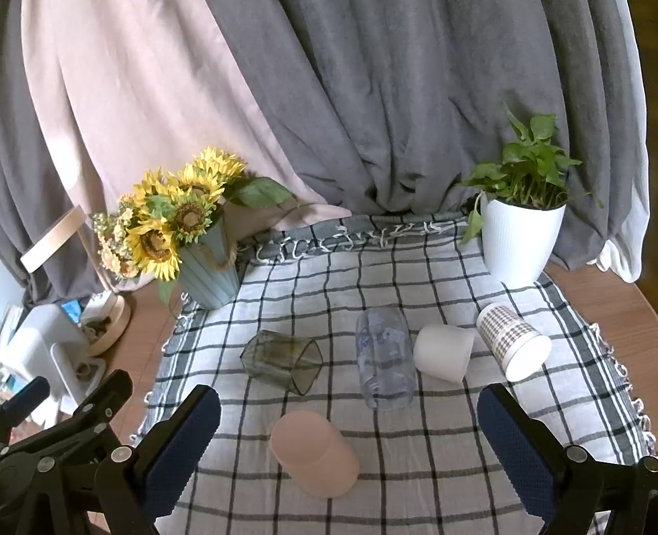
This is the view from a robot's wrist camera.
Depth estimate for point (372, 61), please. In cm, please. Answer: 44.2 cm
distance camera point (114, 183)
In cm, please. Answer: 53.3 cm
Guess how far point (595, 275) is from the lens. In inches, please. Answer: 16.7 in
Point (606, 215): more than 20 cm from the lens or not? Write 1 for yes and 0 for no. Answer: 1
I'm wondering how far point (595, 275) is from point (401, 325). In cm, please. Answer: 40.9 cm
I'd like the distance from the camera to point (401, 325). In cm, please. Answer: 37.4 cm
